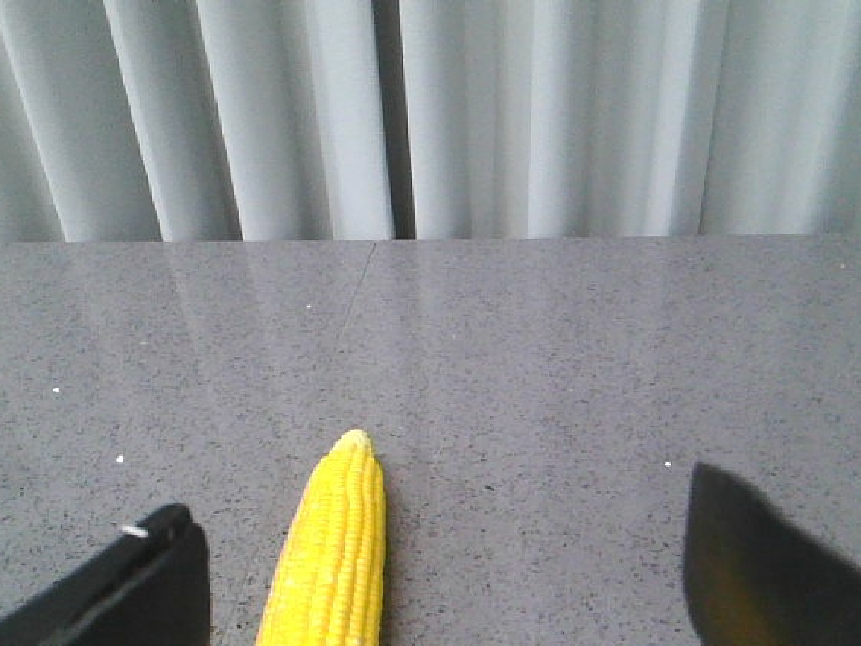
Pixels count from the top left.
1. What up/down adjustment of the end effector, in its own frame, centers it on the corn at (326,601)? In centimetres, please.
13.8 down
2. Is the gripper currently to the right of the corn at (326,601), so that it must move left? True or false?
true
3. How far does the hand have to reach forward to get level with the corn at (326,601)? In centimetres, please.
15.8
